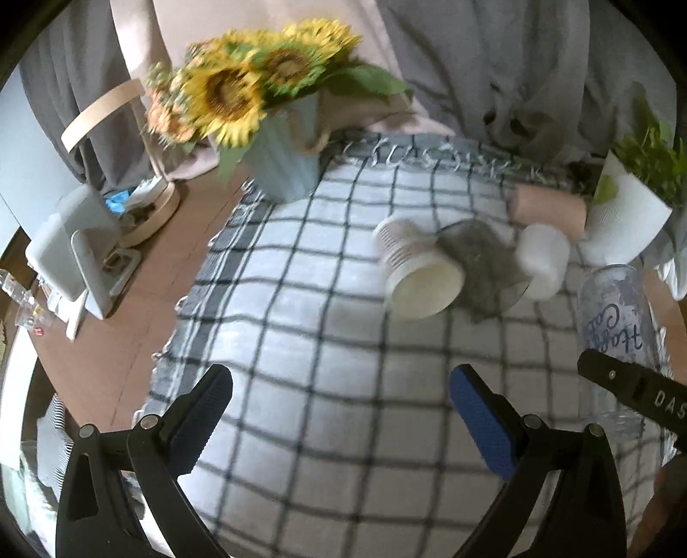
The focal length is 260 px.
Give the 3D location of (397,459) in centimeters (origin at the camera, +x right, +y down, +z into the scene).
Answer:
(4.7, 13.7, 17.9)

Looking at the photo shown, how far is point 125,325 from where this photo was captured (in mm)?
293

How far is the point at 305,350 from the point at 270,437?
8.9 centimetres

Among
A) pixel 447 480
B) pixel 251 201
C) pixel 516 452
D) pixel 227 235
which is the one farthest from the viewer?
pixel 251 201

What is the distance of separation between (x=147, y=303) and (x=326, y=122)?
1.192 feet

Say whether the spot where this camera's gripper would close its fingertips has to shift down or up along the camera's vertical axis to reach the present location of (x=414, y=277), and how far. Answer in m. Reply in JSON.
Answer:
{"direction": "up", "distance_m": 0.046}

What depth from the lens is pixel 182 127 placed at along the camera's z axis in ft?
0.650

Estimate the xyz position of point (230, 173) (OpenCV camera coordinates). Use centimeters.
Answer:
(-11.1, -11.9, 23.2)

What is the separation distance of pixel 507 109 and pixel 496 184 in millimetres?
139

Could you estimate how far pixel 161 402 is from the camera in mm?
222

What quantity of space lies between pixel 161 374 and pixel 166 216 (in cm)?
32.1

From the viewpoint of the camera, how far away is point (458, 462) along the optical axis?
168mm

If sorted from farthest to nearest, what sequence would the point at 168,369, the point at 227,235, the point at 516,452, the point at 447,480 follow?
the point at 227,235
the point at 168,369
the point at 447,480
the point at 516,452

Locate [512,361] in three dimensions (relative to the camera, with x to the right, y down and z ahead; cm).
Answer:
(16.7, 6.8, 20.9)

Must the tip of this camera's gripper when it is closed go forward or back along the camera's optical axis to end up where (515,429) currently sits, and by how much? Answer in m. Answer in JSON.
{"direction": "back", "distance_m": 0.071}

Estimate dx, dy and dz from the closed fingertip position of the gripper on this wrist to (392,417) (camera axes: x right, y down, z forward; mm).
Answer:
(44, 72, 69)

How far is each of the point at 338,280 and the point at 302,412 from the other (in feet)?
0.467

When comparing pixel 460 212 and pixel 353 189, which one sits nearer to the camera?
pixel 460 212

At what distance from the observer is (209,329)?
0.877 feet

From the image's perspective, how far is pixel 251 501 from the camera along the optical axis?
165 mm

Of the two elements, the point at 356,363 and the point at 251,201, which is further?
the point at 251,201

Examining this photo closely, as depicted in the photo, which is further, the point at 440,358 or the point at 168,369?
the point at 168,369

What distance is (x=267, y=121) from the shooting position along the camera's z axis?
246 millimetres

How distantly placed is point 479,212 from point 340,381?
293mm

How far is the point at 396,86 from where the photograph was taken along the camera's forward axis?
279 mm

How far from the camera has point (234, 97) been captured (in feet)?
0.608

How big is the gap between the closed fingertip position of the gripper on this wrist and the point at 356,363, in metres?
0.106
